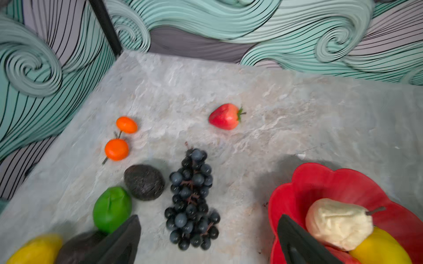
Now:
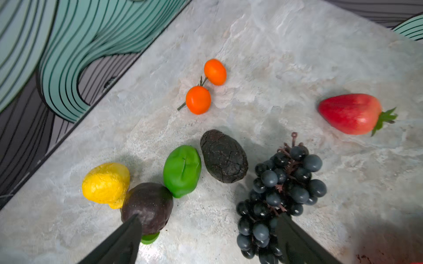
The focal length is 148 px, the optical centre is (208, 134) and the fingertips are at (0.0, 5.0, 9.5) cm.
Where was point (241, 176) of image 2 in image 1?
[158, 188]
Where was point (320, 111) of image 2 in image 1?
[211, 123]
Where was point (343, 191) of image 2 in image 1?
[241, 167]
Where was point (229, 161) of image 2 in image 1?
[144, 180]
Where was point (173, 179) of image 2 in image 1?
[102, 218]
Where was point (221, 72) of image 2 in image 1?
[129, 123]
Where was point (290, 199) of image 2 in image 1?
[198, 187]
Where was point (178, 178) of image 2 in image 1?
[106, 214]
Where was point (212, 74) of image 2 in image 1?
[123, 127]
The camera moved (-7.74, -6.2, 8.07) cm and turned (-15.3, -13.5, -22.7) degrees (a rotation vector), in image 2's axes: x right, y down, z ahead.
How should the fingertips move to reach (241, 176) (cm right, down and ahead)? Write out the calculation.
Same point in image 1: (158, 188)
Lens distortion: small
Without the rotation = (158, 188) rotated by (15.3, 13.5, 22.7) degrees = (188, 131)
Disparity in x = 188 - 241 = -53 px
Pixels from centre = 188 - 208 = -20 px
Depth = (focal length * move right - pixels from centre * move ahead) / disparity = (148 * (-7.74) - (-20) * 8.07) / (-53) = (-1145.52 - (-161.4)) / (-53) = -984.12 / (-53) = 18.6 cm
Right of the camera: about 4.1 cm
Down from the camera: about 5.0 cm
Offset = (right, down, depth) - fingertips = (4.1, 5.0, 18.6) - (0.0, 5.0, 9.5) = (4.1, 0.0, 9.1) cm
Between the fingers? no
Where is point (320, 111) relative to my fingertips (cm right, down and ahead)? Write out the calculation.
Same point in image 1: (211, 123)
Lens distortion: small
Without the rotation = (211, 123) rotated by (15.3, 13.5, 22.7) degrees = (260, 91)
Disparity in x = 260 - 320 = -60 px
Pixels from centre = 260 - 208 = 52 px
Depth = (focal length * move right - pixels from centre * move ahead) / disparity = (148 * (-7.74) - 52 * 8.07) / (-60) = (-1145.52 - 419.64) / (-60) = -1565.16 / (-60) = 26.1 cm
Right of the camera: about 19.6 cm
Down from the camera: about -3.8 cm
Offset = (right, down, depth) - fingertips = (19.6, -3.8, 26.1) - (0.0, 5.0, 9.5) = (19.6, -8.8, 16.6) cm
Between the fingers? no
